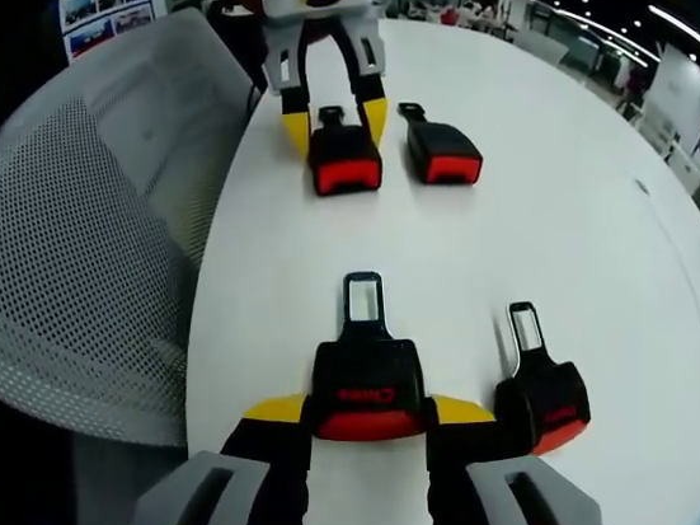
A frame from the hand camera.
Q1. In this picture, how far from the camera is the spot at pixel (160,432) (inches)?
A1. Roughly 4.1 inches.

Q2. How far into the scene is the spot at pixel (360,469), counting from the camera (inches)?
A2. Roughly 4.1 inches.

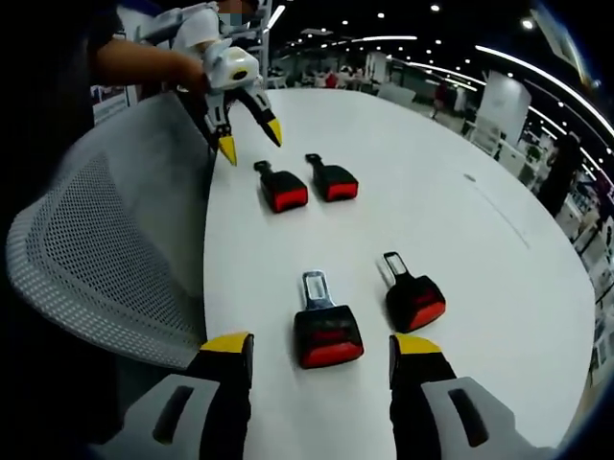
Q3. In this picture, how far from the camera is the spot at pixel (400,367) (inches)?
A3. Roughly 2.7 inches.

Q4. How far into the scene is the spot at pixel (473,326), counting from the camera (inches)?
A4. Roughly 6.5 inches.

